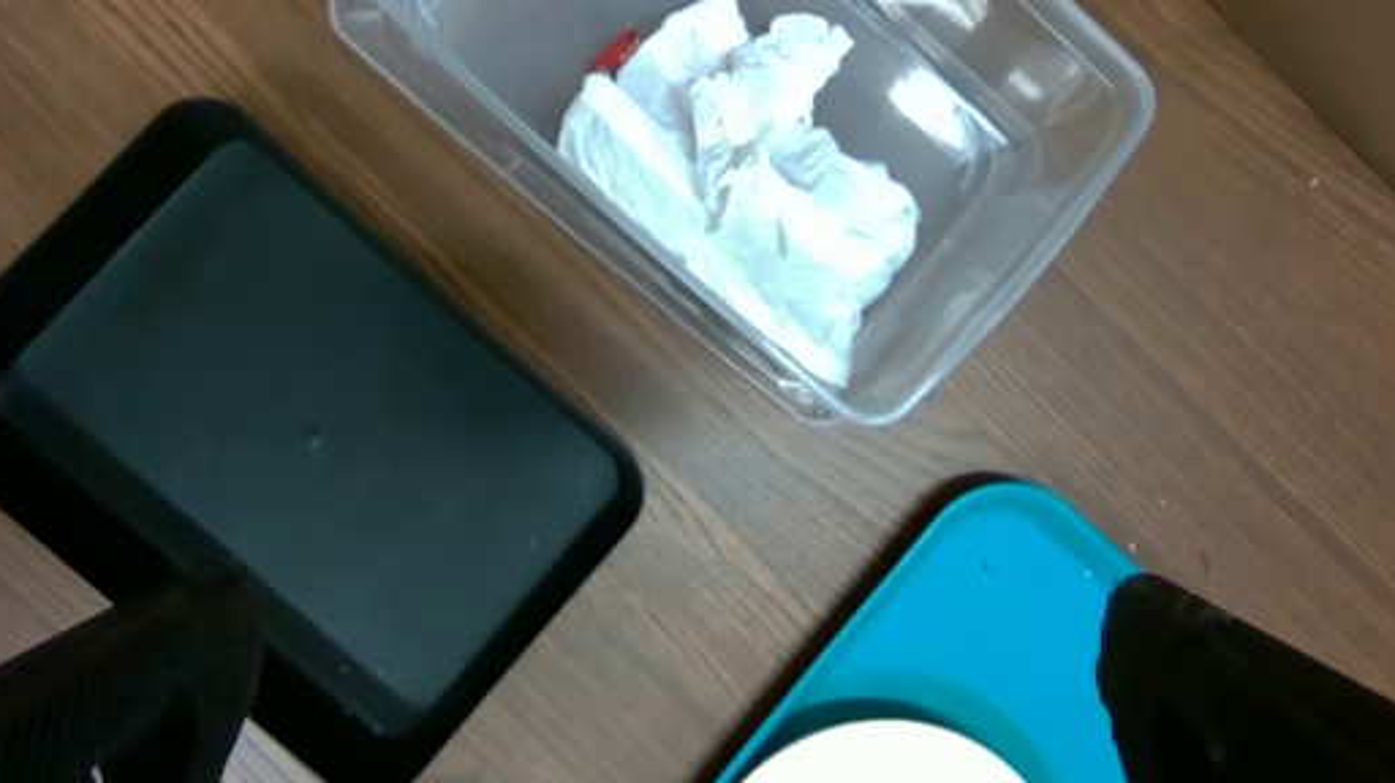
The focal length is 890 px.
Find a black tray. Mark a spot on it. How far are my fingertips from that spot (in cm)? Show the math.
Where the fingertips would meet: at (678, 608), depth ≈ 9.5 cm
Black tray: at (213, 392), depth ≈ 40.4 cm
Ahead = object depth − fingertip depth = 40.4 − 9.5 = 30.9 cm
Right of the fingertips ≈ -21.7 cm
Down from the fingertips ≈ 1.1 cm
Straight-line distance = √(ahead² + right² + down²) = √(30.9² + (-21.7)² + 1.1²) = 37.8 cm
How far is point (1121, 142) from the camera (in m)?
0.345
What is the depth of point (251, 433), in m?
0.405
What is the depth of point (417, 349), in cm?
41.4
